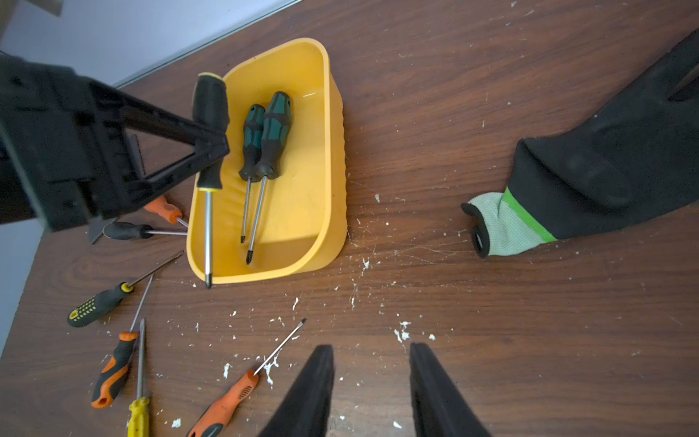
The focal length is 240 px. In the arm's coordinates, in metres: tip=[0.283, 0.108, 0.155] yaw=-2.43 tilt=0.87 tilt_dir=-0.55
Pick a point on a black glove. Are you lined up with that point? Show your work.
Black glove: pixel (605, 171)
Where the gripper would land, going straight down: (422, 336)
Offset right in the image ≈ 0.148 m
Offset up in the image ≈ 0.112 m
Image right, in the arm's axes = (cos(yaw), sin(yaw)) = (cos(-2.43), sin(-2.43)) = (-0.757, -0.653)
Image up, in the arm's axes = (-sin(yaw), cos(yaw)) = (0.653, -0.757)
Move = offset right · image right + offset up · image up = 0.148 · (-0.757, -0.653) + 0.112 · (0.653, -0.757) = (-0.039, -0.181) m
Goal = tip + move = (0.283, 0.108) + (-0.039, -0.181) = (0.244, -0.073) m
Length of the move = √((-0.039)² + (-0.181)²) = 0.185 m
Lined up (within 0.02 m)? 0.185 ≥ 0.02, so no
